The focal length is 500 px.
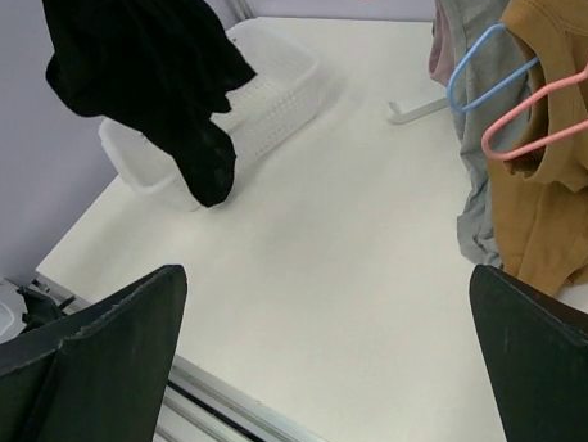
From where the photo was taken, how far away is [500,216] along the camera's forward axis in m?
0.55

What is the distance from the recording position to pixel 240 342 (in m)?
0.64

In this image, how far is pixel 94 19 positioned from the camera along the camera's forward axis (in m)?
0.51

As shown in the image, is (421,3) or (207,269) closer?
(207,269)

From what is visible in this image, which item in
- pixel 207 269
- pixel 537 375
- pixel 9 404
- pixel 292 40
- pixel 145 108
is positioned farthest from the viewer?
pixel 292 40

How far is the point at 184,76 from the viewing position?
603 millimetres

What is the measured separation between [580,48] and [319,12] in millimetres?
784

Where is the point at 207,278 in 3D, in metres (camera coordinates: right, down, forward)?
(-0.122, 0.081, 0.730)

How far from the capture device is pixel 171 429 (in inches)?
24.13

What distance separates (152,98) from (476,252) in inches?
16.30

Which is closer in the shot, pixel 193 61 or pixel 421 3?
pixel 193 61

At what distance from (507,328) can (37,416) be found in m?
0.10

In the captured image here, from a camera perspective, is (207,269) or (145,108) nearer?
(145,108)

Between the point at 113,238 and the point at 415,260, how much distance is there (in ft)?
1.69

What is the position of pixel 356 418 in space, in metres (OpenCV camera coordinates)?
(0.067, 0.209, 0.533)

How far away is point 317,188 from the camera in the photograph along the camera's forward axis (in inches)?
29.53

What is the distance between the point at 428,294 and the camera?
58.1 centimetres

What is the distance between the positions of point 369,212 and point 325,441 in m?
0.30

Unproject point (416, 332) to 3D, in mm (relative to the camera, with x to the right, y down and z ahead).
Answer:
(138, 125, 560)

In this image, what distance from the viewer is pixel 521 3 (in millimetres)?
292

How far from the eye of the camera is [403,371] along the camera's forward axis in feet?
1.77

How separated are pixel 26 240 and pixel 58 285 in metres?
0.14

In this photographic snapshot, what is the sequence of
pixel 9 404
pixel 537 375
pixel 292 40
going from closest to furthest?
pixel 9 404 → pixel 537 375 → pixel 292 40
